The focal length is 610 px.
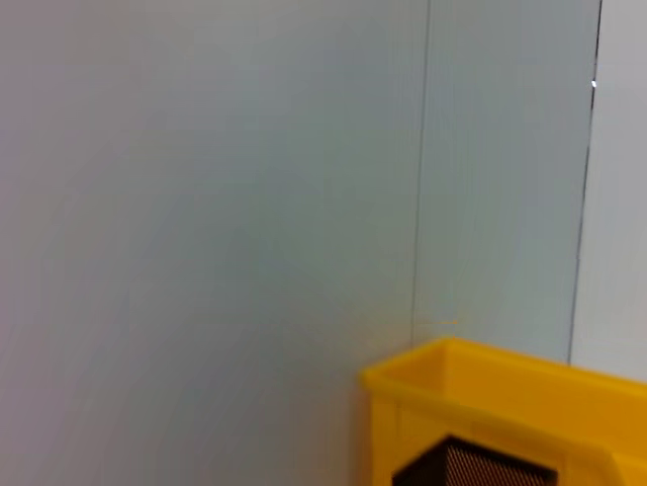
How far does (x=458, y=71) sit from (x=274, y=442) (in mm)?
361

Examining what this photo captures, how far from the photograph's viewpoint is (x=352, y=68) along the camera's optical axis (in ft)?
1.479

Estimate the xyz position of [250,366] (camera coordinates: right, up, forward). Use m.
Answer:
(-0.043, -0.080, 0.407)

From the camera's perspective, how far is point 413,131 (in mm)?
519

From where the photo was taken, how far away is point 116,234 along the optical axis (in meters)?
0.323

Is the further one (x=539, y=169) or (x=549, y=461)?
(x=539, y=169)

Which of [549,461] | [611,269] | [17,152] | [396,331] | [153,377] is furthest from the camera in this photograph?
[611,269]

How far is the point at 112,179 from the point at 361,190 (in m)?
0.210

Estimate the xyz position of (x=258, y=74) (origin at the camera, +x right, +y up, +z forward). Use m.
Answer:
(-0.036, 0.106, 0.383)

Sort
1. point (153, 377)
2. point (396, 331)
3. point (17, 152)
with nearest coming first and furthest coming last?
point (17, 152), point (153, 377), point (396, 331)

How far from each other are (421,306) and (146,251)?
0.295 m

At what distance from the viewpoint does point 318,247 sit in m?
0.444

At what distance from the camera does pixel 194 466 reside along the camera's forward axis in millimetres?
382

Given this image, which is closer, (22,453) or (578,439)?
(22,453)

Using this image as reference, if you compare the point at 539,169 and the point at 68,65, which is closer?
the point at 68,65

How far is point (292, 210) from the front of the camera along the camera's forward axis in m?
0.419

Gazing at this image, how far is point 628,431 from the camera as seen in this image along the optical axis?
0.486 m

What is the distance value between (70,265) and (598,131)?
28.76 inches

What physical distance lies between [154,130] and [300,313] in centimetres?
17.0

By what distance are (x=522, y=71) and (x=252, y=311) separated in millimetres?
433

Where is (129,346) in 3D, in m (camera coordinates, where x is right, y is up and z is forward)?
(-0.101, -0.055, 0.338)

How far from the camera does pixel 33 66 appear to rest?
0.930 ft

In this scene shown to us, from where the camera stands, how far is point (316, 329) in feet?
1.485
